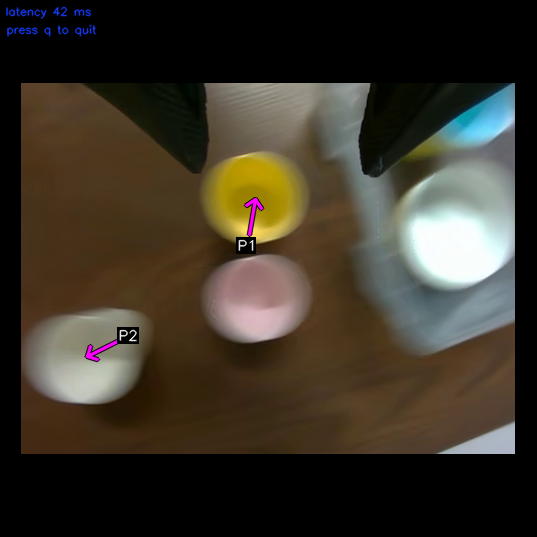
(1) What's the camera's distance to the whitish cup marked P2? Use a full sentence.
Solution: The whitish cup marked P2 sits 31.6 cm from the camera.
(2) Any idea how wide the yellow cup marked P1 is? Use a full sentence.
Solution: The span of the yellow cup marked P1 from edge to edge is 7.5 cm.
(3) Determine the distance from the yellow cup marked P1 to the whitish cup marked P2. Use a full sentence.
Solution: From the yellow cup marked P1 to the whitish cup marked P2 it is 21.8 cm.
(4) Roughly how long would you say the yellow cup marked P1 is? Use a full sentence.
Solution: The span of the yellow cup marked P1 along its longest direction is 11.7 cm.
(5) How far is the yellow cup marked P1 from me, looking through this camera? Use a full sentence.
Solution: Looking through the camera, the yellow cup marked P1 is about 31.6 cm away.
